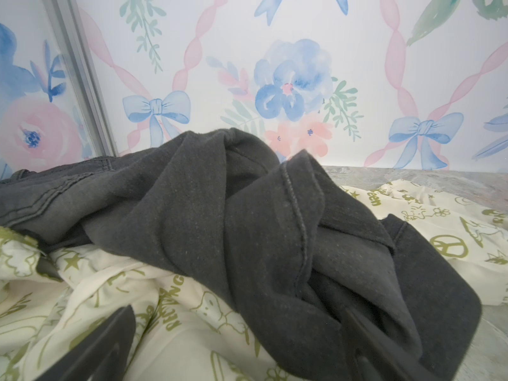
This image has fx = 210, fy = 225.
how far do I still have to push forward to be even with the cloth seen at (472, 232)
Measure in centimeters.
12.6 centimeters
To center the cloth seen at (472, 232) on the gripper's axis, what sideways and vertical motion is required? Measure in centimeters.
Right: 26.1 centimeters, down: 4.9 centimeters
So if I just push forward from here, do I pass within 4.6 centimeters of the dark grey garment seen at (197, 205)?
Yes
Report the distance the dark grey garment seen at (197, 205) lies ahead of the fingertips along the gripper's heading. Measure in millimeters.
48 millimeters
